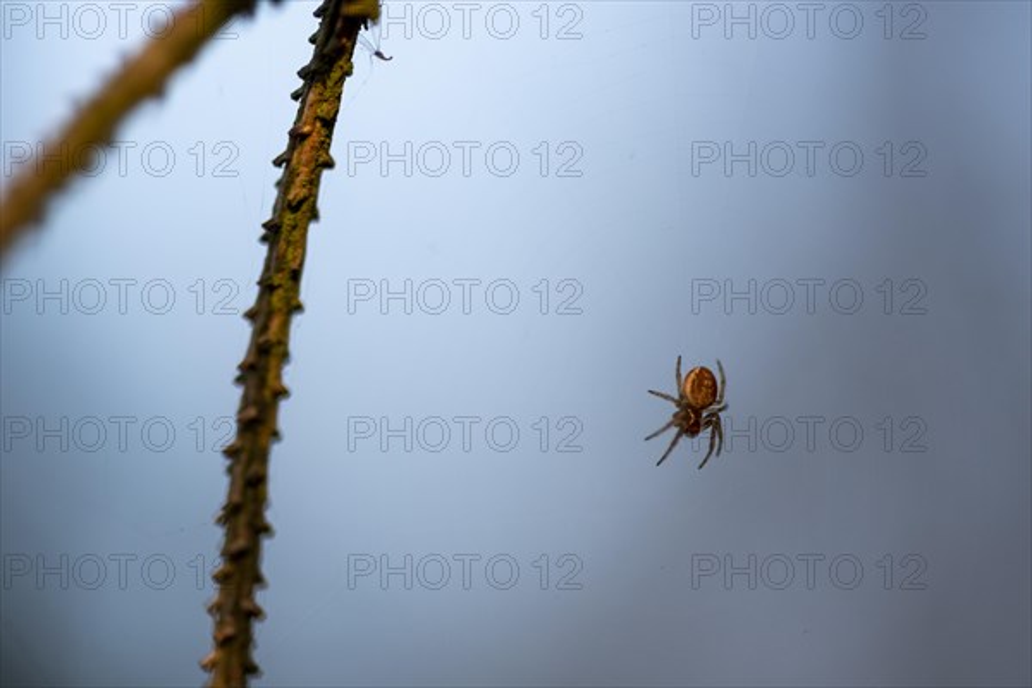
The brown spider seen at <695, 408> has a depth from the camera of 19 centimeters.
